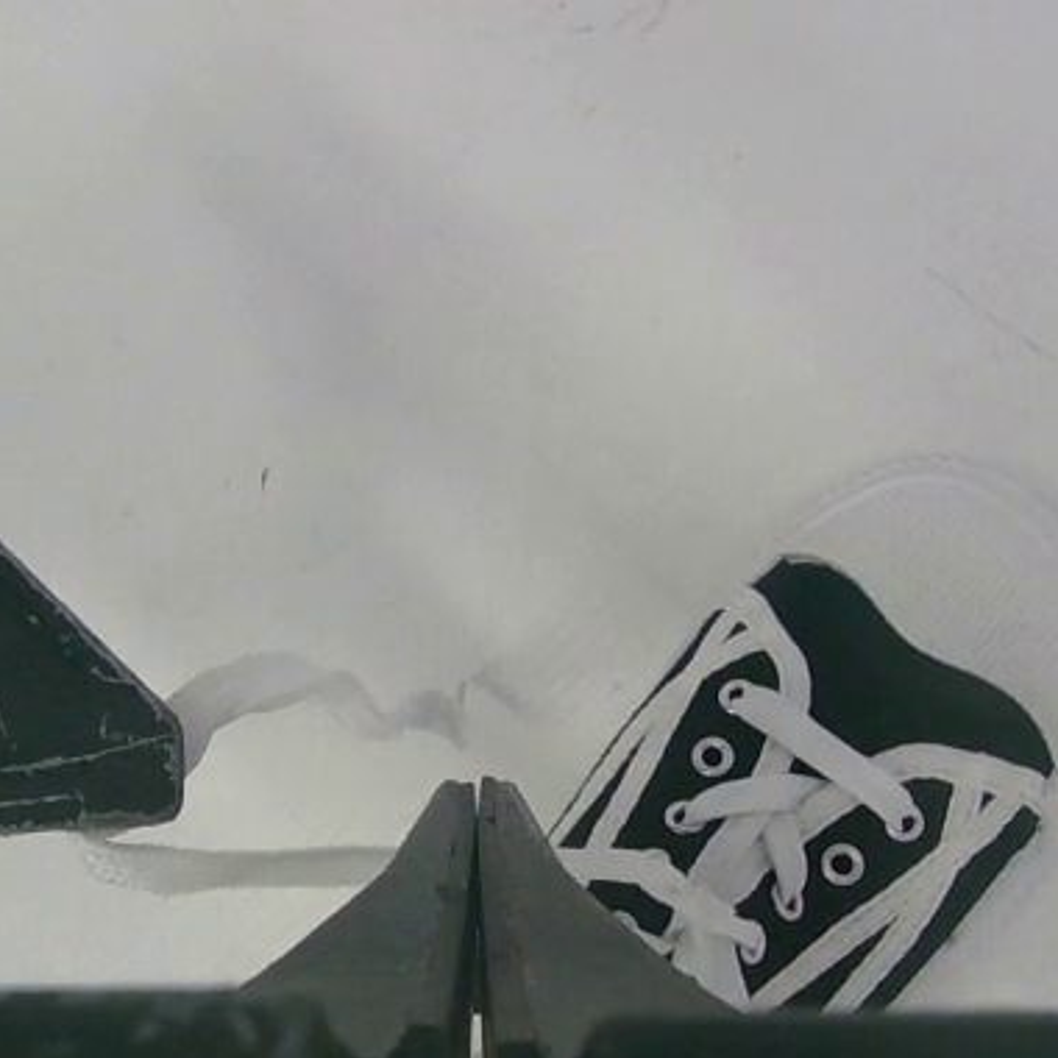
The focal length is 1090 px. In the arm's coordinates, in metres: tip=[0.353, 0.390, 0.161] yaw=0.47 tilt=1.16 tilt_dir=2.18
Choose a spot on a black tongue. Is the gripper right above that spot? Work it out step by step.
Black tongue: pixel (883, 694)
Where the gripper would land: (597, 862)
Error right in the picture ≈ 0.059 m
Error up in the picture ≈ 0.036 m
Picture right, in the arm's axes = (cos(yaw), sin(yaw)) = (cos(0.47), sin(0.47)) = (0.892, 0.453)
Picture up, in the arm's axes = (-sin(yaw), cos(yaw)) = (-0.453, 0.892)
Move = error right * picture right + error up * picture up = 0.059 * (0.892, 0.453) + 0.036 * (-0.453, 0.892) = (0.036, 0.059) m
Target = tip + move = (0.353, 0.390) + (0.036, 0.059) = (0.389, 0.449) m
Distance to move = sqrt(0.036^2 + 0.059^2) = 0.069 m
Lined up (within 0.02 m)? 0.069 >= 0.02, so no
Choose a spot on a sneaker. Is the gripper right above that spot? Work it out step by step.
Sneaker: pixel (822, 792)
Where the gripper would land: (597, 862)
Error right in the picture ≈ 0.044 m
Error up in the picture ≈ 0.014 m
Picture right, in the arm's axes = (cos(yaw), sin(yaw)) = (cos(0.47), sin(0.47)) = (0.892, 0.453)
Picture up, in the arm's axes = (-sin(yaw), cos(yaw)) = (-0.453, 0.892)
Move = error right * picture right + error up * picture up = 0.044 * (0.892, 0.453) + 0.014 * (-0.453, 0.892) = (0.033, 0.032) m
Target = tip + move = (0.353, 0.390) + (0.033, 0.032) = (0.386, 0.422) m
Distance to move = sqrt(0.033^2 + 0.032^2) = 0.046 m
Lined up (within 0.02 m)? 0.046 >= 0.02, so no
